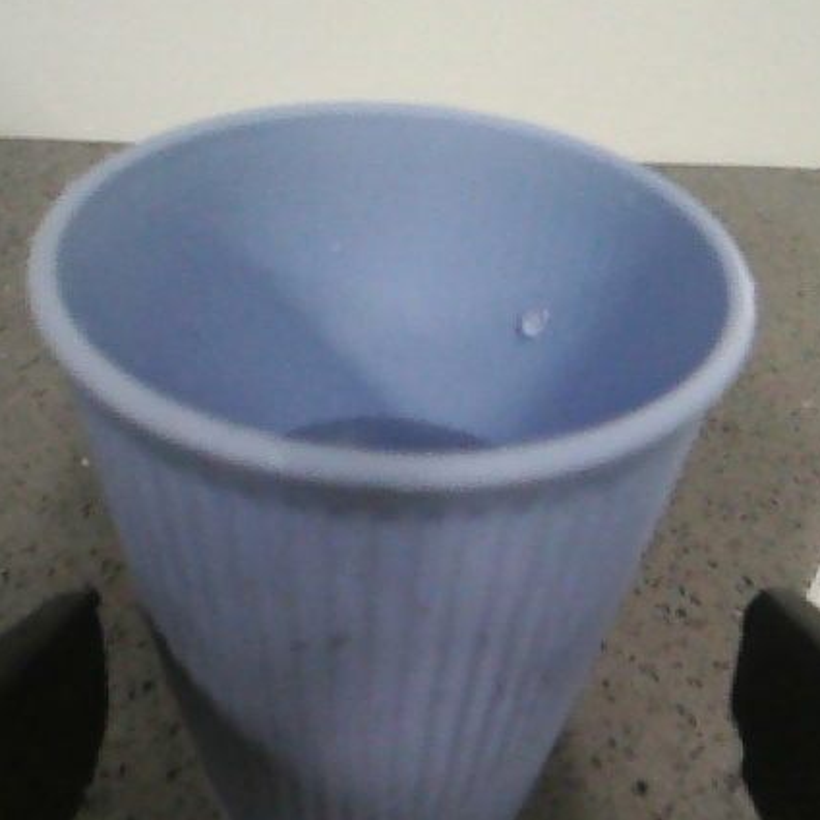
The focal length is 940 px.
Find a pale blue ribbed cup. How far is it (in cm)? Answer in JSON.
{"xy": [401, 358], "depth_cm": 16.2}
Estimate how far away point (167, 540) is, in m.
0.101
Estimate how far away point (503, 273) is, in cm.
14.7
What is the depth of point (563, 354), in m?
0.143
